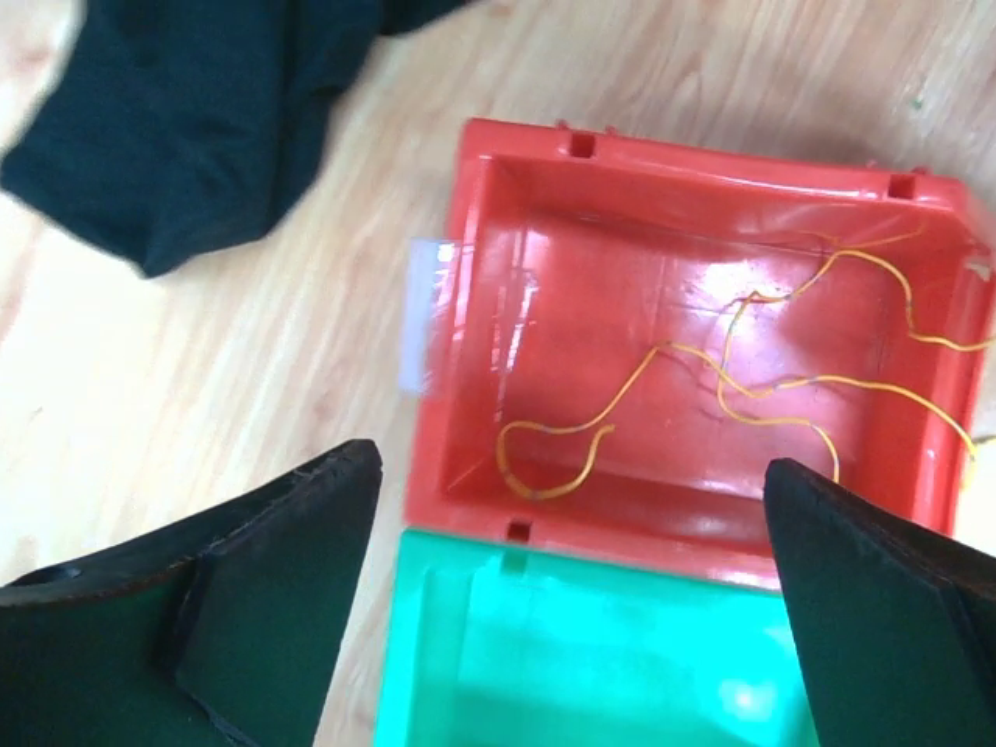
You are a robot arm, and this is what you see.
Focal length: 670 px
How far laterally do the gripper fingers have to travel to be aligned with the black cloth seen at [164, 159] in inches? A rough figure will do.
6 to the left

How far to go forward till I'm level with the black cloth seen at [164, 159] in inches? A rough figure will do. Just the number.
5

